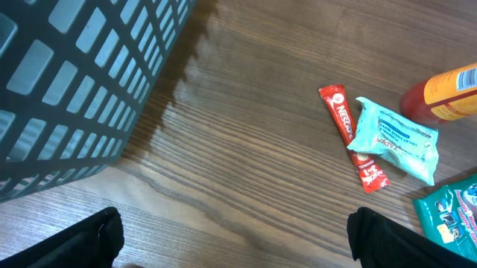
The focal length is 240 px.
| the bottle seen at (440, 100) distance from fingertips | 31.3 centimeters |
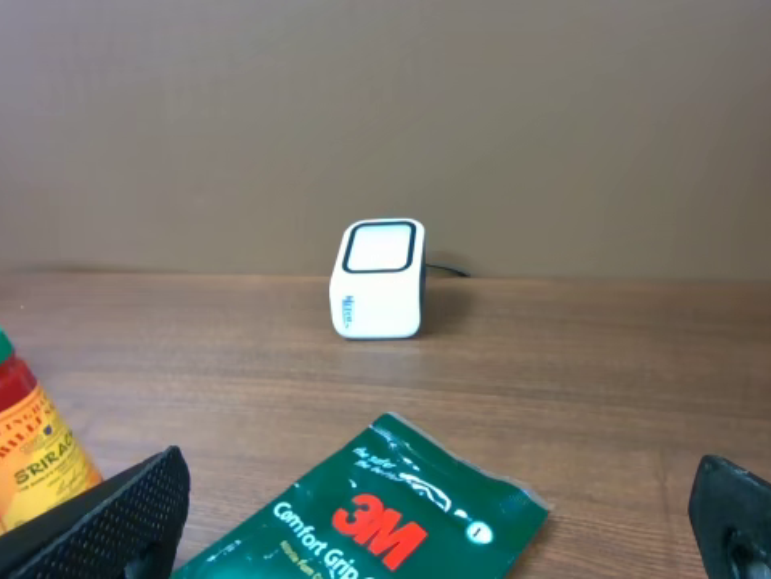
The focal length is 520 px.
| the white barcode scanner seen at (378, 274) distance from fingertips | 42.8 centimeters |
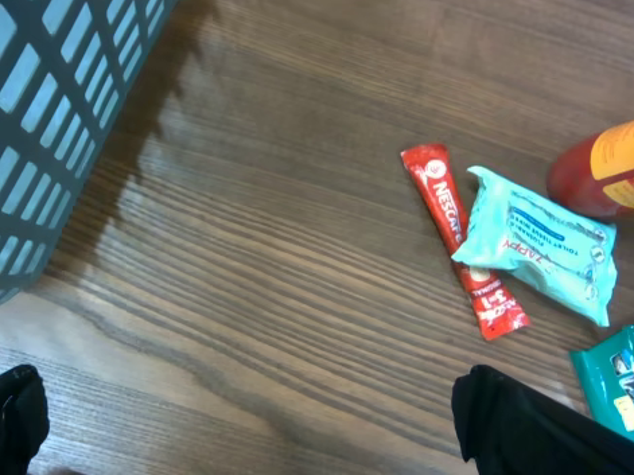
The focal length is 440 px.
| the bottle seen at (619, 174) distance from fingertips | 31.3 centimeters |
